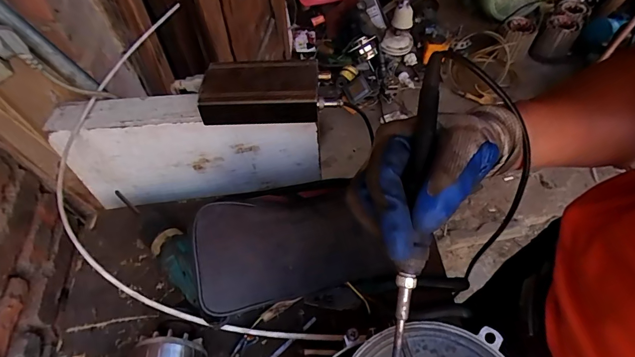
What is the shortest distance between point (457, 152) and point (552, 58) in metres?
1.962

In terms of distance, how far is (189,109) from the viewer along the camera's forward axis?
19.35 inches

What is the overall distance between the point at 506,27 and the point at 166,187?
174.8 cm

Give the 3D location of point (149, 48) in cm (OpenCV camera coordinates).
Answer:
(-32.4, -25.2, 72.3)

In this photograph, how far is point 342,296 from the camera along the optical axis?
44.4 centimetres

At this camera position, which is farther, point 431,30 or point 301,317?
point 431,30

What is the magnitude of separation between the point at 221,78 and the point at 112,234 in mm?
265

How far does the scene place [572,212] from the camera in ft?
1.247

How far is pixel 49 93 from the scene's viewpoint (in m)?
0.573

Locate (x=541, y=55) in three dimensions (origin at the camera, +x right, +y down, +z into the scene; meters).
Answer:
(1.077, -0.592, 1.803)

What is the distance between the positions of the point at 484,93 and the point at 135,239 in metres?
1.621

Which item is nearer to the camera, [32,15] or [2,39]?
[2,39]

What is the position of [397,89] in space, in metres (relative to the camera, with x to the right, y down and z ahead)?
(0.367, -0.406, 1.706)

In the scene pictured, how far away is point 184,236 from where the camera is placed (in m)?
0.468

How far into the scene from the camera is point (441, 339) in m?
0.273

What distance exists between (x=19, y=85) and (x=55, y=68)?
122 millimetres

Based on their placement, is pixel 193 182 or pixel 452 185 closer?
pixel 452 185

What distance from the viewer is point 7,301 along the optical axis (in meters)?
0.596

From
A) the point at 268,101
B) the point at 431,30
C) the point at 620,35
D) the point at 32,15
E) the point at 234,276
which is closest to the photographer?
the point at 234,276

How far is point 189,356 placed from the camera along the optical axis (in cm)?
37.0

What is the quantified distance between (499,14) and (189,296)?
2124 mm

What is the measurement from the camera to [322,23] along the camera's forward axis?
1.910 metres

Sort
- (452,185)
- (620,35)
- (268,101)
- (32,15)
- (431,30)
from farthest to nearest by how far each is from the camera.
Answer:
(431,30)
(620,35)
(32,15)
(268,101)
(452,185)
